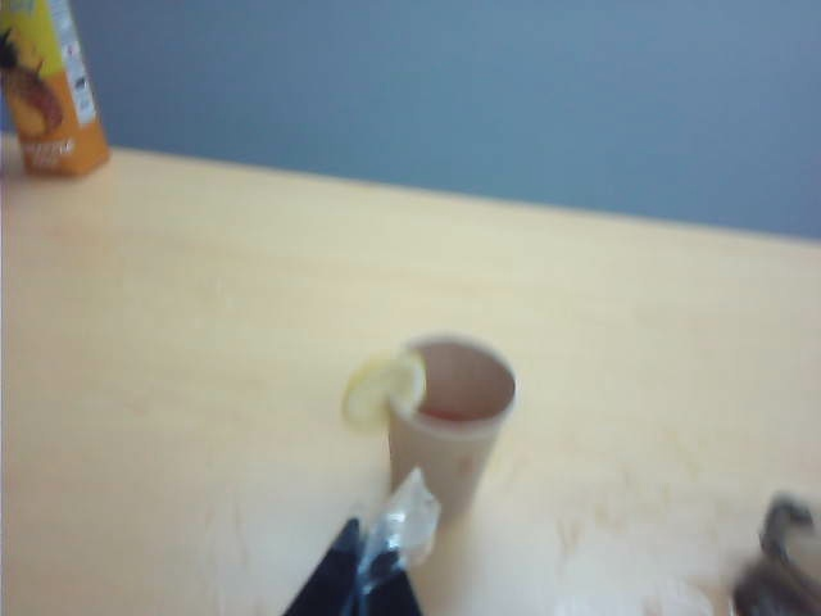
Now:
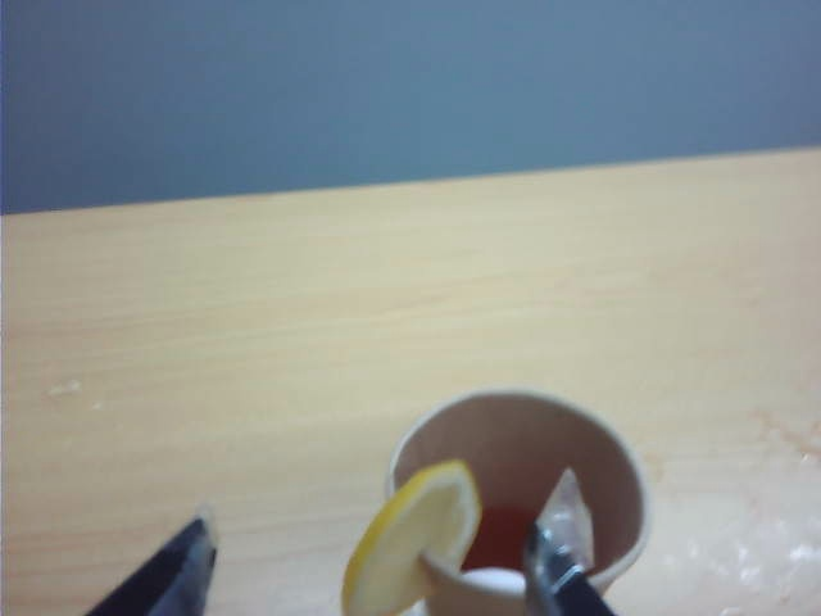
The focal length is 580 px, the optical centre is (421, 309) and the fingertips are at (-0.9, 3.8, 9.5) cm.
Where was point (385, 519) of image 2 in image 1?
[372, 368]
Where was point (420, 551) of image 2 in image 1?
[387, 396]
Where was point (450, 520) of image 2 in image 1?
[407, 387]
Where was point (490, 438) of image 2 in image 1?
[452, 368]
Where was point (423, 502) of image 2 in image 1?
[393, 368]
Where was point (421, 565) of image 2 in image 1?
[386, 406]
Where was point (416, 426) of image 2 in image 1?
[409, 344]
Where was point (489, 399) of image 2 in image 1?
[455, 345]
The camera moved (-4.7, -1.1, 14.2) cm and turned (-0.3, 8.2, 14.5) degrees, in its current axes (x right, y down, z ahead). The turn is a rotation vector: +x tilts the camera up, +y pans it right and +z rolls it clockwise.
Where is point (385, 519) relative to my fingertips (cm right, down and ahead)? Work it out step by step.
Same point in image 1: (372, 368)
Lens distortion: small
Without the rotation = (372, 368) rotated by (0.3, -8.2, -14.5) degrees = (304, 387)
Parallax in y = 387 - 519 = -132 px
Pixels from centre = 387 - 309 = 78 px
Depth = (focal length * move down - pixels from centre * move ahead) / parallax = (580 * (-1.1) - 78 * 14.2) / (-132) = (-638 - 1107.6) / (-132) = -1745.6 / (-132) = 13.2 cm
Right of the camera = (x - centre x) * depth / focal length = (385 - 421) * 13.2 / 580 = -0.8 cm
Down from the camera = (y - centre y) * depth / focal length = (519 - 309) * 13.2 / 580 = 4.8 cm
From the fingertips = (right, down, depth) - fingertips = (-0.8, 4.8, 13.2) - (-0.9, 3.8, 9.5) = (0.1, 1.0, 3.7) cm
Between the fingers? no
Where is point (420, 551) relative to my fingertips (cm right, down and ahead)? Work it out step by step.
Same point in image 1: (387, 396)
Lens distortion: small
Without the rotation = (387, 396) rotated by (0.3, -8.2, -14.5) degrees = (326, 411)
Parallax in y = 411 - 551 = -140 px
Pixels from centre = 411 - 309 = 102 px
Depth = (focal length * move down - pixels from centre * move ahead) / parallax = (580 * (-1.1) - 102 * 14.2) / (-140) = (-638 - 1448.4) / (-140) = -2086.4 / (-140) = 14.9 cm
Right of the camera = (x - centre x) * depth / focal length = (420 - 421) * 14.9 / 580 = 0.0 cm
Down from the camera = (y - centre y) * depth / focal length = (551 - 309) * 14.9 / 580 = 6.2 cm
From the fingertips = (right, down, depth) - fingertips = (0.0, 6.2, 14.9) - (-0.9, 3.8, 9.5) = (0.9, 2.4, 5.4) cm
Between the fingers? no
